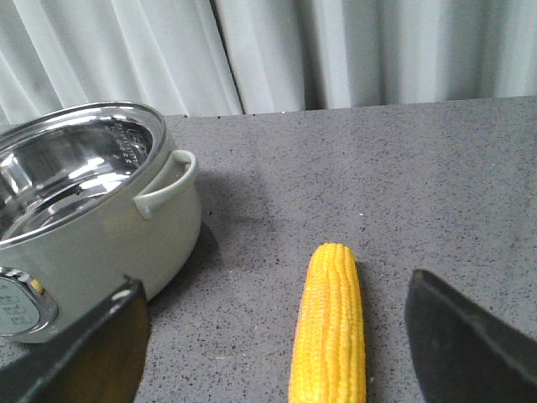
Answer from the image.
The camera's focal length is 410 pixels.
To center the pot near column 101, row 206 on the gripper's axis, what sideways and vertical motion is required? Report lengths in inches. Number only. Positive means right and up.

(-5, -2)

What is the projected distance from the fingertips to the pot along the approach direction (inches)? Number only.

8

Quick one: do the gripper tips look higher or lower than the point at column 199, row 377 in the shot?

higher

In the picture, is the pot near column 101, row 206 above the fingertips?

yes

